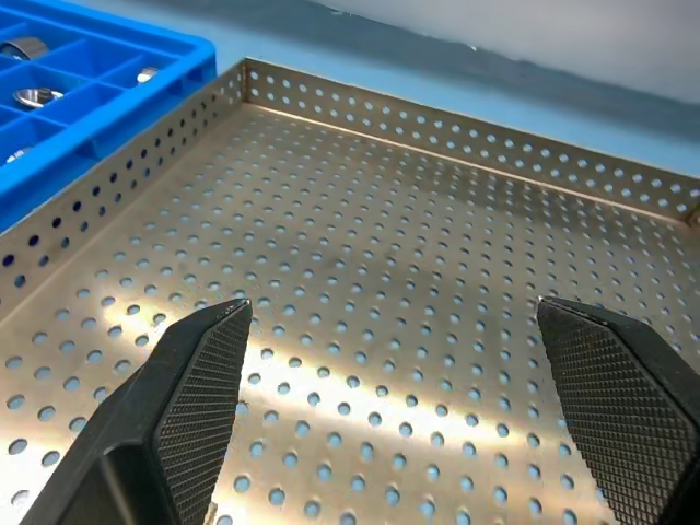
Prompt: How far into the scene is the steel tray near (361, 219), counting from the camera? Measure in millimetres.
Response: 319 millimetres

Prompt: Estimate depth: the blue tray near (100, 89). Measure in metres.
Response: 0.315 metres

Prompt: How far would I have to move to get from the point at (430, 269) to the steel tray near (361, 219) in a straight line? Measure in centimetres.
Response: 6.3 centimetres

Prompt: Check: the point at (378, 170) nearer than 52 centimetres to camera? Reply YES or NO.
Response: YES

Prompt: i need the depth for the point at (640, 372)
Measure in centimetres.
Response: 6.8 centimetres

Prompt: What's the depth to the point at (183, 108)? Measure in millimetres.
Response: 325 millimetres

